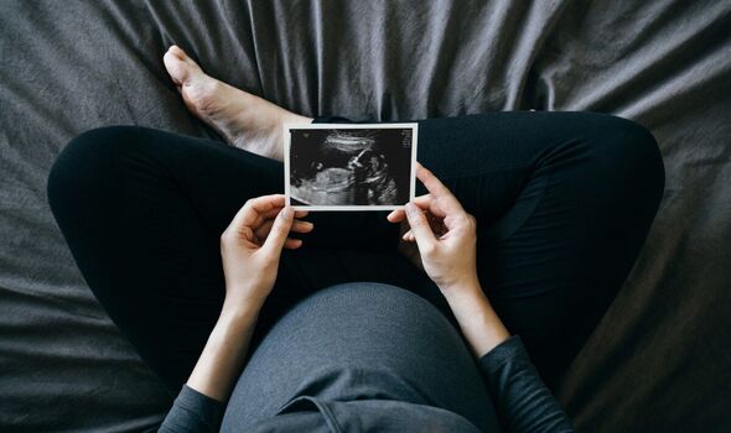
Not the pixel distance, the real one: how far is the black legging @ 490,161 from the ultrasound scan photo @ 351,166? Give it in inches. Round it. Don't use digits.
Six inches.
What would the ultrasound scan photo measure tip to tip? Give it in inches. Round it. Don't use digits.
Six inches.
